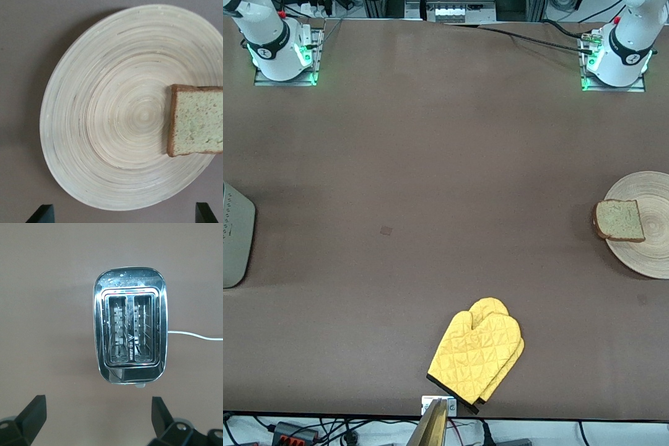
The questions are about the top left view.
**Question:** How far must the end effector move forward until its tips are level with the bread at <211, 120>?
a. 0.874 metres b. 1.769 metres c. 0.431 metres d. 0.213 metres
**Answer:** d.

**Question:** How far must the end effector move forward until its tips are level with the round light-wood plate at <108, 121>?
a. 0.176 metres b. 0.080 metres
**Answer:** a.

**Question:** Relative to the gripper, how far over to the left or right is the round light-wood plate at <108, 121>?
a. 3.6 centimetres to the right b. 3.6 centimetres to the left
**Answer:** b.

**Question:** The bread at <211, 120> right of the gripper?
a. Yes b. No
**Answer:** a.

